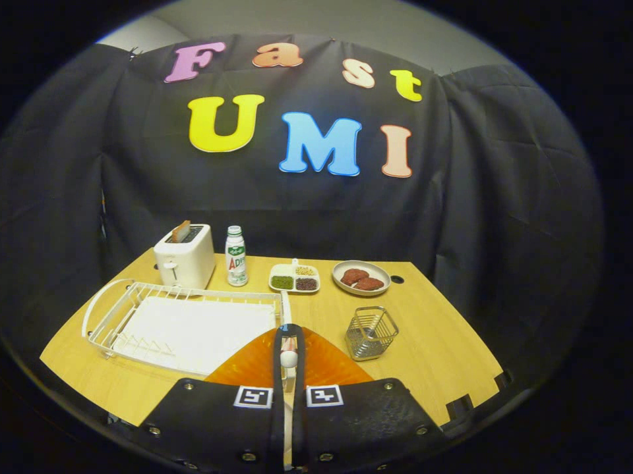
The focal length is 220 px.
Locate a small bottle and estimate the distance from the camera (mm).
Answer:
(236, 256), 536 mm

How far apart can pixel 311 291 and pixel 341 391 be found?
20.87 inches

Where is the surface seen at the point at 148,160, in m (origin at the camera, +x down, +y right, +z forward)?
(-0.360, -0.638, 0.602)

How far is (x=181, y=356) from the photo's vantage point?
0.29 metres

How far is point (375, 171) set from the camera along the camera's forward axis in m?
0.84

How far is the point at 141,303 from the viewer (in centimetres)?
38.4

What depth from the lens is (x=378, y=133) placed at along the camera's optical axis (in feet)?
2.56

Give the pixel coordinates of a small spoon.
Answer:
[289,358]

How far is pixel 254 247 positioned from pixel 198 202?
0.996 feet

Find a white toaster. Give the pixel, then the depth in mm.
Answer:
[185,255], 437 mm

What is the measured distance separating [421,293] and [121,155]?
4.189 ft

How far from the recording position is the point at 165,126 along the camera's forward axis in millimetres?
576

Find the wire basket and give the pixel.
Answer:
(370, 332)

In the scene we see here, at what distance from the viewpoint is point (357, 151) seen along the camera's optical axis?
793mm

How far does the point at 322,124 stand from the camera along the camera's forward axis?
73.0cm

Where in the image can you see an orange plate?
(250, 366)

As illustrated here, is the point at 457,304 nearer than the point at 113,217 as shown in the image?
No

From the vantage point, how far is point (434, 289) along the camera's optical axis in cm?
63.4

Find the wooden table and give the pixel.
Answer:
[432, 355]

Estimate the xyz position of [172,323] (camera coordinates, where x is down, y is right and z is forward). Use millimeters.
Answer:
(219, -312, 361)

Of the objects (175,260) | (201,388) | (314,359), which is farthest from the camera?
(175,260)

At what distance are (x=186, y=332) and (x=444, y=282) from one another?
1.09 meters

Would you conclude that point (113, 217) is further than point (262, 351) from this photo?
Yes
